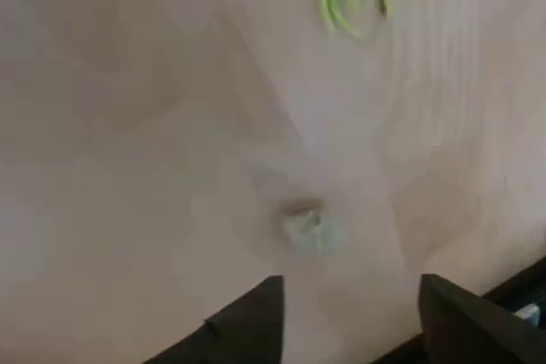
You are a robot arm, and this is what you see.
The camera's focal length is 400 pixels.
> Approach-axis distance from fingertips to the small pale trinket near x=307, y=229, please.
56 millimeters
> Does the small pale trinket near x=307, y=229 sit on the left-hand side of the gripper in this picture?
Yes
